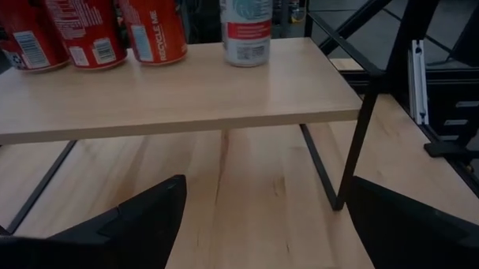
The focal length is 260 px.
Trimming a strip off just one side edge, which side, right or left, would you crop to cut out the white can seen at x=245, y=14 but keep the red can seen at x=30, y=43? right
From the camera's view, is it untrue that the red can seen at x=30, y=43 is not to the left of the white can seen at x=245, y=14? yes
